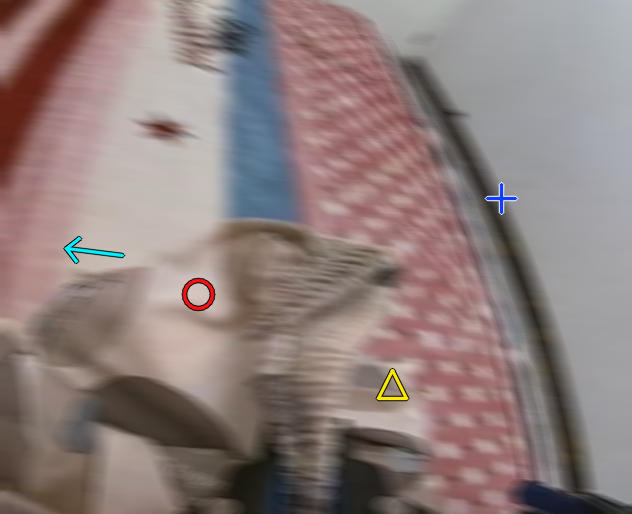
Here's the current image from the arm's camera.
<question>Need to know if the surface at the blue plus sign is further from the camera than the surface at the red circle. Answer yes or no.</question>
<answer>Yes.</answer>
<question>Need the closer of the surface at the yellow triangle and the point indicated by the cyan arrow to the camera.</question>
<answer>The point indicated by the cyan arrow.</answer>
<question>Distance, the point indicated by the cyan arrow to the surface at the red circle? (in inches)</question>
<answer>About 8.6 inches.</answer>
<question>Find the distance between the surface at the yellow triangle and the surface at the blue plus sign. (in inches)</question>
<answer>About 71.6 inches.</answer>
